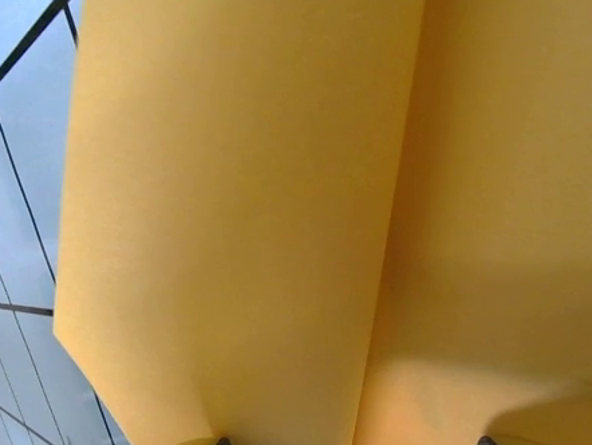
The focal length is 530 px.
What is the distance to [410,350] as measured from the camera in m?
0.092

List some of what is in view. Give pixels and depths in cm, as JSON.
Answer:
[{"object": "creased paper", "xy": [320, 208], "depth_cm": 8.8}]

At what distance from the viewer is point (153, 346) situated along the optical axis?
0.106 meters

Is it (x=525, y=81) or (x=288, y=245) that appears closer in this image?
(x=525, y=81)

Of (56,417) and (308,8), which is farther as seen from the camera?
(56,417)

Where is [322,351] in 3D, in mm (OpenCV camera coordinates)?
(5, 24, 95)

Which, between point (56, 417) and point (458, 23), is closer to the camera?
point (458, 23)

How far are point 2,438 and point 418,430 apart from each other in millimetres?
573

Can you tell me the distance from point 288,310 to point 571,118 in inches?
2.14

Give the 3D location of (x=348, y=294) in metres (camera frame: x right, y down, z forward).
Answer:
(0.009, 0.013, 0.092)

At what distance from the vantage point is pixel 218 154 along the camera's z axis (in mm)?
92

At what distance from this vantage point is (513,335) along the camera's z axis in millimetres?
77

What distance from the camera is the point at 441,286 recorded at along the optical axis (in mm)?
85

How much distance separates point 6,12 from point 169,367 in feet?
0.502

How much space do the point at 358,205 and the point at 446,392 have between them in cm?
3.6

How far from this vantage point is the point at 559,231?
68 millimetres

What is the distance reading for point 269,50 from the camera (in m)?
0.084

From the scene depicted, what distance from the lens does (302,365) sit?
0.096m
